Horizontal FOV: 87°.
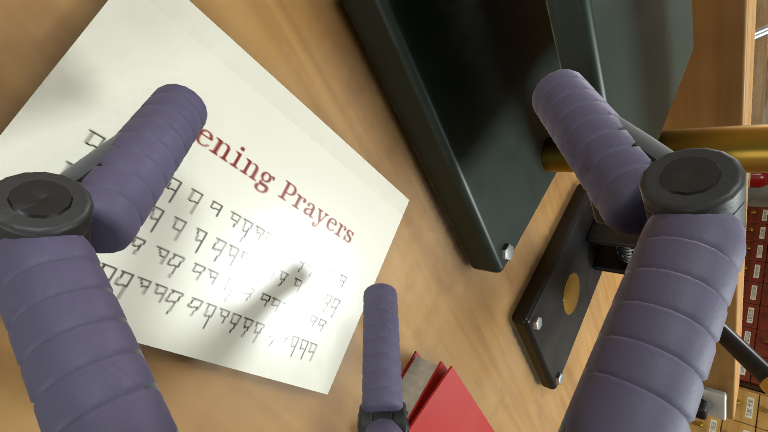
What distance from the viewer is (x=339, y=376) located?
205mm

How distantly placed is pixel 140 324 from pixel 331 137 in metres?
0.102

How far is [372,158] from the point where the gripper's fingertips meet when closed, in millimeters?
82

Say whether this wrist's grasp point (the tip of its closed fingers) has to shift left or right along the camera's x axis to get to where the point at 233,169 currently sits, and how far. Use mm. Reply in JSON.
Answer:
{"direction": "left", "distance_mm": 52}

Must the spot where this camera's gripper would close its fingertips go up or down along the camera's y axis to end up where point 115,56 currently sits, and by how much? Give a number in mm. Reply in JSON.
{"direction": "up", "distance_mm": 36}

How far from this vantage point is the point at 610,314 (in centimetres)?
6.2

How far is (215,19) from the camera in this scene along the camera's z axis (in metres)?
0.148

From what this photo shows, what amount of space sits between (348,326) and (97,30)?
148mm

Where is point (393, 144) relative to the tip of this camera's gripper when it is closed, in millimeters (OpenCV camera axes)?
(8, -28, 90)

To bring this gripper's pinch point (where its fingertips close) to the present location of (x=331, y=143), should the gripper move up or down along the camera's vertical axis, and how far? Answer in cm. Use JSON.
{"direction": "up", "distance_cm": 2.1}

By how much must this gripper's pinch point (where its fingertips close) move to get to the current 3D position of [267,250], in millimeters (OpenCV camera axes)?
(-43, 25, 32)

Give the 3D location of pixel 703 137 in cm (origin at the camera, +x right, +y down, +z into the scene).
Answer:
(18.0, -4.4, 22.9)

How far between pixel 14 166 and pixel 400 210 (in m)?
0.153

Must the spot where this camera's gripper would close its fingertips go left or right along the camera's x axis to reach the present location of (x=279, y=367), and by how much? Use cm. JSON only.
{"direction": "left", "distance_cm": 4.1}

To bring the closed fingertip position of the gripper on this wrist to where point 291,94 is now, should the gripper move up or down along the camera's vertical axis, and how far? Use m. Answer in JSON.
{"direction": "up", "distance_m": 0.038}

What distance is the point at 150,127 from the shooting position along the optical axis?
0.089m

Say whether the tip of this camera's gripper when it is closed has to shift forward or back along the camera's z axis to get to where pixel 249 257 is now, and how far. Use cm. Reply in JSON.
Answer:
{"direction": "forward", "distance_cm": 2.7}

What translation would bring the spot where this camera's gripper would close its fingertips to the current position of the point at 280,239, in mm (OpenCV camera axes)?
(-39, 21, 36)

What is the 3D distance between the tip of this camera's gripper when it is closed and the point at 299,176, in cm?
5.2

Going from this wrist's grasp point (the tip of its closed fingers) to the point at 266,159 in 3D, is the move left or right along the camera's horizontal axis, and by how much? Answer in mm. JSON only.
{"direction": "left", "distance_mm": 43}
